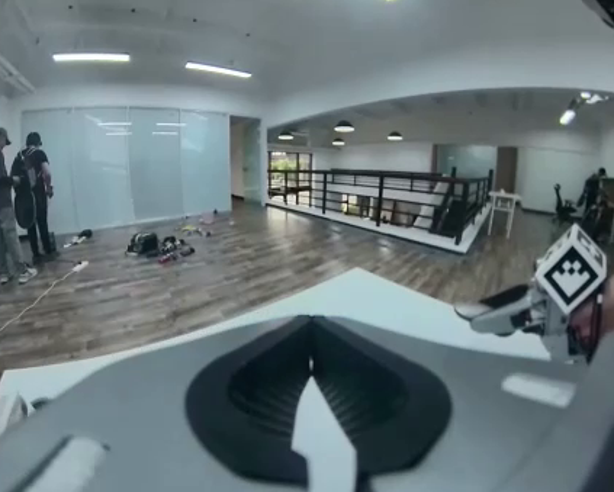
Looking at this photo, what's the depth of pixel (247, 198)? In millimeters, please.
Looks like 5952 millimeters.
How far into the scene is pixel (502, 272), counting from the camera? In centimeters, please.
200.7 centimeters from the camera.
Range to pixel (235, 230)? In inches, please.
The depth is 139.1 inches.
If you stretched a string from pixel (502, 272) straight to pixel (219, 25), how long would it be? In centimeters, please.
Approximately 550.4 centimeters.
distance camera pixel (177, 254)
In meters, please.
It's roughly 2.469 meters from the lens.
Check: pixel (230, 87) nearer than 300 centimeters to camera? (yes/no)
no
